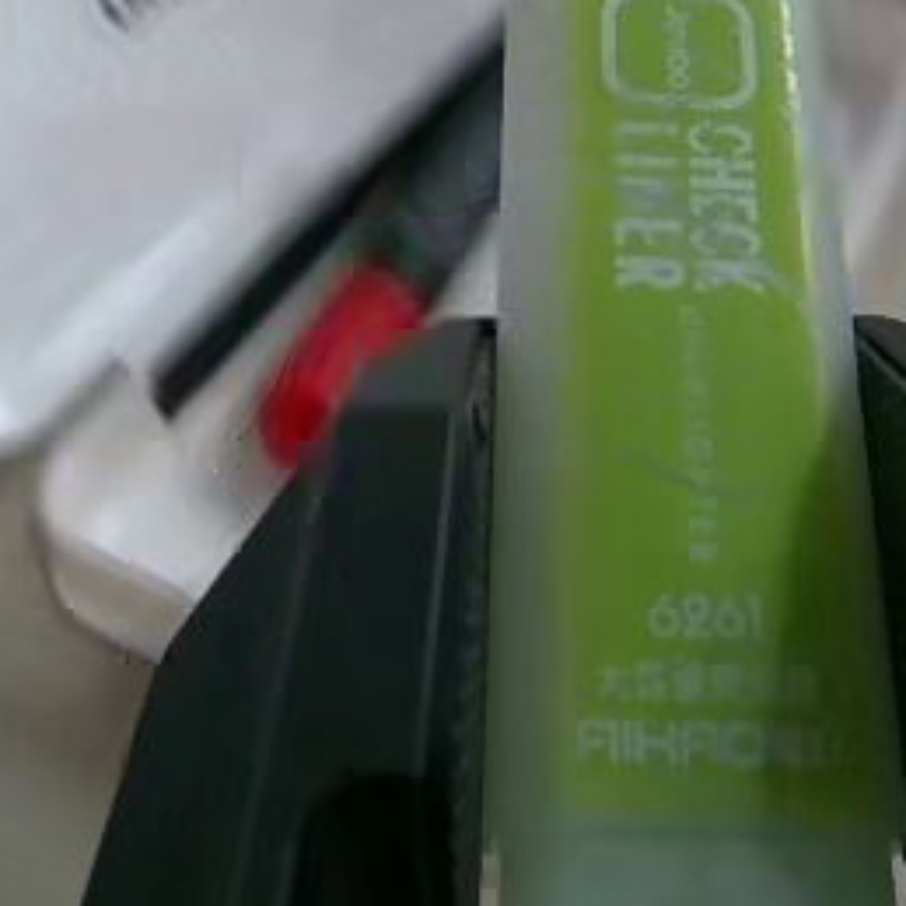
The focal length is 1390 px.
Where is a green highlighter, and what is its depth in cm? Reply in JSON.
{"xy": [697, 795], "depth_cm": 7.6}
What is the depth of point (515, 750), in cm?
7.8
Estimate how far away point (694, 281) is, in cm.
9.0
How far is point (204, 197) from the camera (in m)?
0.203
